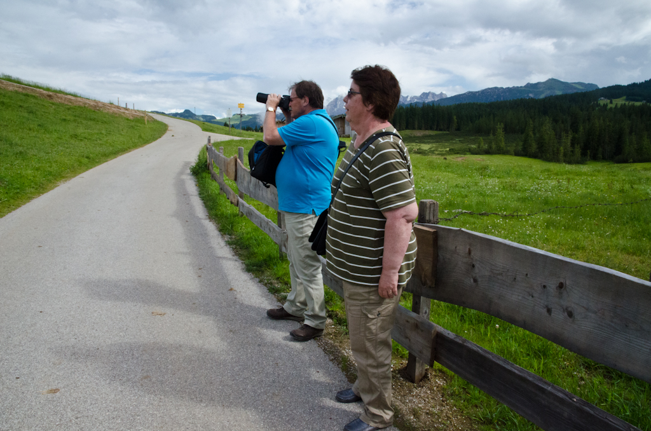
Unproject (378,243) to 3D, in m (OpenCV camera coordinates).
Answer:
(0.29, 0.15, 2.27)

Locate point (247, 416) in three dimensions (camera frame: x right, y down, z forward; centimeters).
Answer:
(-51, 132, 270)

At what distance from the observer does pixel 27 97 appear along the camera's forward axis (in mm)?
32125

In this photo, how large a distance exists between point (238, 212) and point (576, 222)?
7.51 meters

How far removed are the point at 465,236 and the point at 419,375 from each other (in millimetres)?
1163

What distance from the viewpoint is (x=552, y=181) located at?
701 inches

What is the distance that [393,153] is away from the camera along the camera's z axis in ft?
6.98

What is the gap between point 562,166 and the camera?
31312 millimetres

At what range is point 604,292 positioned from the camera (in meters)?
1.89

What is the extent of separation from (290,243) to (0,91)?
37200 millimetres

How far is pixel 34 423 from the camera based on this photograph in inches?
100

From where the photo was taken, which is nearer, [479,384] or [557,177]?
[479,384]

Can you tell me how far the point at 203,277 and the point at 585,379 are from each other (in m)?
4.24

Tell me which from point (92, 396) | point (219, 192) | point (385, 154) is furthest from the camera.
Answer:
point (219, 192)

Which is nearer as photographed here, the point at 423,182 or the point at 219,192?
the point at 219,192

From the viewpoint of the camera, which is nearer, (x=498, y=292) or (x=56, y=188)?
(x=498, y=292)

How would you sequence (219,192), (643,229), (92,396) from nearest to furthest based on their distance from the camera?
(92,396) → (643,229) → (219,192)

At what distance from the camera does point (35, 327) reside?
380cm

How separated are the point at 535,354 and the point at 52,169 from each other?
14986 millimetres

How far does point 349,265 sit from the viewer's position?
2.36 m

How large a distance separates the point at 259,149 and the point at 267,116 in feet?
1.51

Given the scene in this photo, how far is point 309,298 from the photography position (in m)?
3.78

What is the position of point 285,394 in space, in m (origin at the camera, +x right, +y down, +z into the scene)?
(-0.29, 1.29, 2.95)
